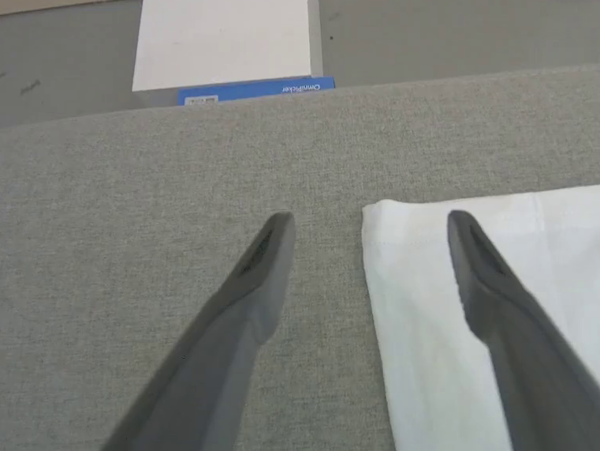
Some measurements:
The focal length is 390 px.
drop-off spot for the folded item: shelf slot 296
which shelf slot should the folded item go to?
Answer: it should go to shelf slot 296.
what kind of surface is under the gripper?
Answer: a grey fabric-covered surface
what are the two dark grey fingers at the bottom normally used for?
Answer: they're used for gripping and picking things up.
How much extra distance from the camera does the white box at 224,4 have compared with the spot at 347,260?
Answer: Relative to the camera, the white box at 224,4 is deeper than the spot at 347,260 by 32.1 cm.
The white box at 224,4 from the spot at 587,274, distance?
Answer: The estimated distance from the spot at 587,274 to the white box at 224,4 is 52.3 cm.
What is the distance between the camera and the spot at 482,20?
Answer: The distance from the camera to the spot at 482,20 comes out to 59.7 cm.
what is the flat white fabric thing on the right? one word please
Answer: cloth
